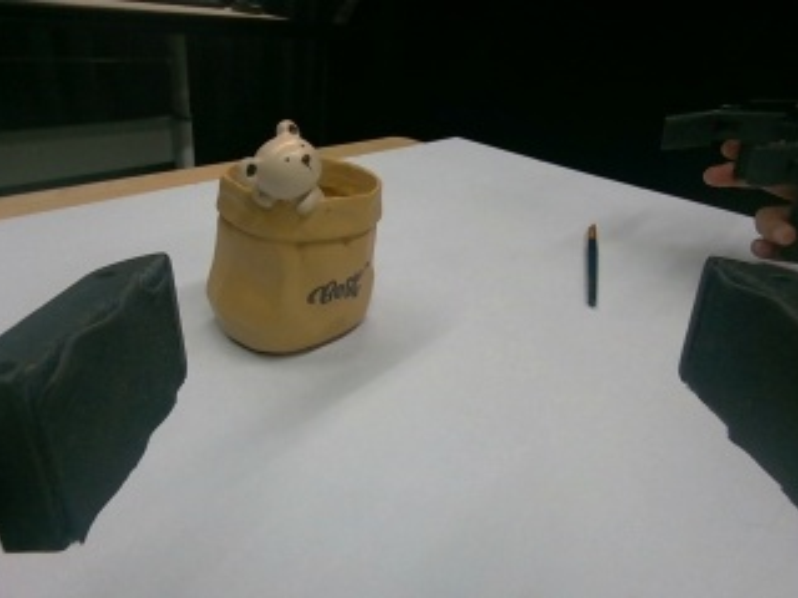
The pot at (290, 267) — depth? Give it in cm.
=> 23.7 cm
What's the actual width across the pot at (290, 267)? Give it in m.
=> 0.071 m
